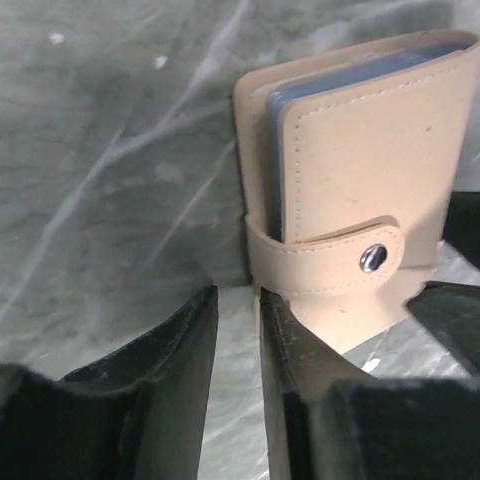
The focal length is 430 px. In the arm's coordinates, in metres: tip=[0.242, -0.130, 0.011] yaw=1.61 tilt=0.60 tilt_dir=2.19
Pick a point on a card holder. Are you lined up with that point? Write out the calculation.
Card holder: at (367, 142)
Going straight down, the gripper lands at: (228, 285)
Error right in the picture ≈ 0.026 m
Error up in the picture ≈ 0.057 m
Picture right, in the arm's axes = (cos(yaw), sin(yaw)) = (cos(1.61), sin(1.61)) = (-0.039, 0.999)
Picture up, in the arm's axes = (-sin(yaw), cos(yaw)) = (-0.999, -0.039)
Move = error right * picture right + error up * picture up = 0.026 * (-0.039, 0.999) + 0.057 * (-0.999, -0.039) = (-0.058, 0.024) m
Goal = tip + move = (0.242, -0.130) + (-0.058, 0.024) = (0.184, -0.106) m
Length of the move = sqrt((-0.058)^2 + 0.024^2) = 0.063 m
Lined up (within 0.02 m)? 0.063 >= 0.02, so no
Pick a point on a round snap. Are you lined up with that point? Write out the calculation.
Round snap: at (373, 257)
Going straight down, the gripper lands at: (228, 285)
Error right in the picture ≈ 0.035 m
Error up in the picture ≈ 0.020 m
Picture right, in the arm's axes = (cos(yaw), sin(yaw)) = (cos(1.61), sin(1.61)) = (-0.039, 0.999)
Picture up, in the arm's axes = (-sin(yaw), cos(yaw)) = (-0.999, -0.039)
Move = error right * picture right + error up * picture up = 0.035 * (-0.039, 0.999) + 0.020 * (-0.999, -0.039) = (-0.021, 0.034) m
Goal = tip + move = (0.242, -0.130) + (-0.021, 0.034) = (0.221, -0.096) m
Length of the move = sqrt((-0.021)^2 + 0.034^2) = 0.040 m
Lined up (within 0.02 m)? 0.040 >= 0.02, so no
